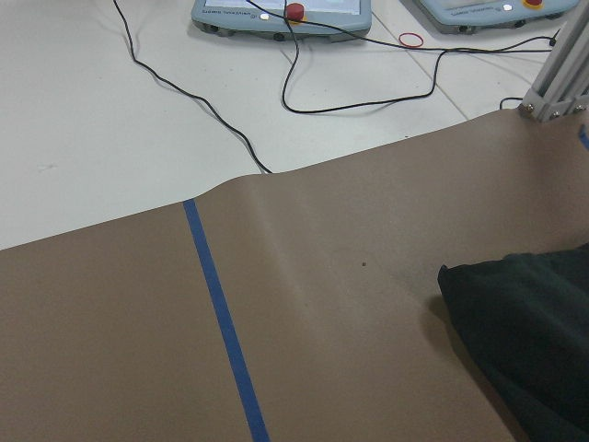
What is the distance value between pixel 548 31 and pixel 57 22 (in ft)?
2.785

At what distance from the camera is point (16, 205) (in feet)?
1.659

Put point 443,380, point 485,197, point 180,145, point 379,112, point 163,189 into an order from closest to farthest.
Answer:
point 443,380, point 485,197, point 163,189, point 180,145, point 379,112

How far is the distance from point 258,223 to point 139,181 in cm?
23.2

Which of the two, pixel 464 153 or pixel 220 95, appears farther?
pixel 220 95

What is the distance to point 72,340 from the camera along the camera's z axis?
0.313 m

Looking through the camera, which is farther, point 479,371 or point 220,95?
point 220,95

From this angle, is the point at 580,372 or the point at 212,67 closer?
the point at 580,372

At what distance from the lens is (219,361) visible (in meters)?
0.306

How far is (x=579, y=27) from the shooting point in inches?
14.77

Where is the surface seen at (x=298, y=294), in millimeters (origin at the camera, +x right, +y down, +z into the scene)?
(3, 56, 336)

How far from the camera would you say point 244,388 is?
296 mm

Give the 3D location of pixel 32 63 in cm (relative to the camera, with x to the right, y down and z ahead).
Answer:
(-41.0, -24.9, 66.5)

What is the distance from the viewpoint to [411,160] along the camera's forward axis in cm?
41.9

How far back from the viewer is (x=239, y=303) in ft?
1.087

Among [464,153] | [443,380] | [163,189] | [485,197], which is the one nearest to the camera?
[443,380]

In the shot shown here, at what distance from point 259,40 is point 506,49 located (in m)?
0.413

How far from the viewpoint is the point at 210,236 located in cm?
36.5

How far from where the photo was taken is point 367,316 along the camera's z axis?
12.83 inches

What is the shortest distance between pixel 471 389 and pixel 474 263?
4.06 inches

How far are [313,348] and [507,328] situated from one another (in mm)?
144

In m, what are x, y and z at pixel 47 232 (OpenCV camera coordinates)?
(-0.281, 0.010, 0.485)

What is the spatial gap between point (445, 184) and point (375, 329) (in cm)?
16.4
